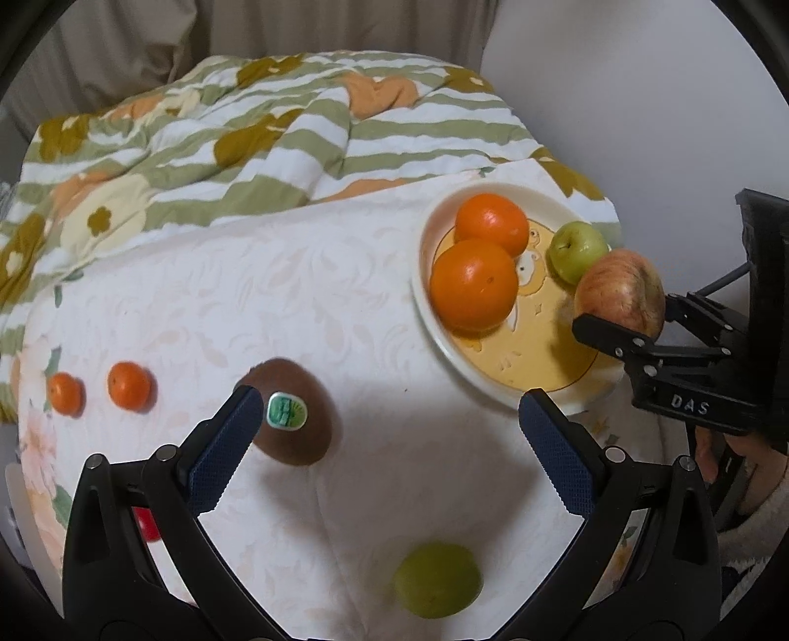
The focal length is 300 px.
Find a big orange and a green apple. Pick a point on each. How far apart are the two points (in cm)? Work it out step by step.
Big orange: pixel (475, 276), depth: about 17.1 cm
Green apple: pixel (576, 245), depth: about 20.6 cm
Difference across the image: about 10.2 cm
Depth difference = 20.6 - 17.1 = 3.5 cm
Distance = sqrt(difference across the image^2 + depth difference^2) = sqrt(10.2^2 + 3.5^2) = 10.8 cm
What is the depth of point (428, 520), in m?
0.155
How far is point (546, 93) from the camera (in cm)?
71.4
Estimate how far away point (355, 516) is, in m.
0.153
